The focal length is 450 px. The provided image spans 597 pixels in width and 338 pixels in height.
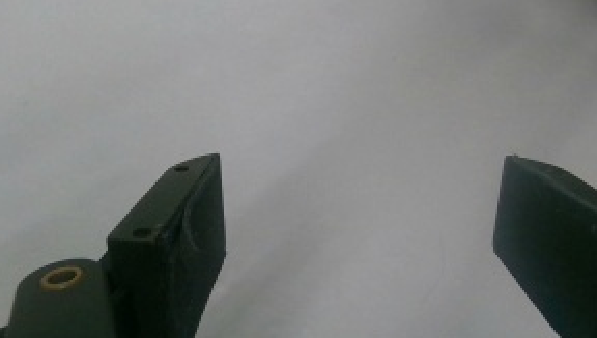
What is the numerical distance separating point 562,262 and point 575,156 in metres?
0.159

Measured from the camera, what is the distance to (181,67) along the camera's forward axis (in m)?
0.186

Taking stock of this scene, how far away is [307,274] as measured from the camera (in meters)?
0.155

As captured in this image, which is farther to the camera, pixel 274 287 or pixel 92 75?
pixel 92 75

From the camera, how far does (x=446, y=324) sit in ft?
0.515

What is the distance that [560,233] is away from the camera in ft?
0.266

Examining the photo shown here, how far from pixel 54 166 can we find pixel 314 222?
91mm

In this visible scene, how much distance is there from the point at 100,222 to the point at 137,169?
0.075 feet

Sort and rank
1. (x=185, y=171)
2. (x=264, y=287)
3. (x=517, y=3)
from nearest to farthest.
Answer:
(x=185, y=171) → (x=264, y=287) → (x=517, y=3)

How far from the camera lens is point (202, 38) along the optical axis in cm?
19.6

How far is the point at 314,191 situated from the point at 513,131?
0.354 ft

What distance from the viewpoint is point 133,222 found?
75 mm

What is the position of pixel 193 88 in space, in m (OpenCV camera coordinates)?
(-0.042, -0.032, 0.182)

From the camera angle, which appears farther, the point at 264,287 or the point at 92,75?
the point at 92,75

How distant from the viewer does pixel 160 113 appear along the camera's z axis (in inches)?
6.84

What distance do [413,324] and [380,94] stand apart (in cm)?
10.1

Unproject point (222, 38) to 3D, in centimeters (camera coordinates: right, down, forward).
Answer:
(-3.3, -5.7, 19.9)

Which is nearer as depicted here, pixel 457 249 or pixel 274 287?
pixel 274 287

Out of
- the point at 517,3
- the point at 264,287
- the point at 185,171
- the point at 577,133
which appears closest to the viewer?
the point at 185,171

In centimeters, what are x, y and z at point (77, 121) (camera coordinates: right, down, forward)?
(-7.9, -1.7, 16.4)

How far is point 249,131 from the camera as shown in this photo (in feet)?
0.586

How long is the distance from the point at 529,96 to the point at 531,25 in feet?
0.185

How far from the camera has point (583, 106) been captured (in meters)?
0.232
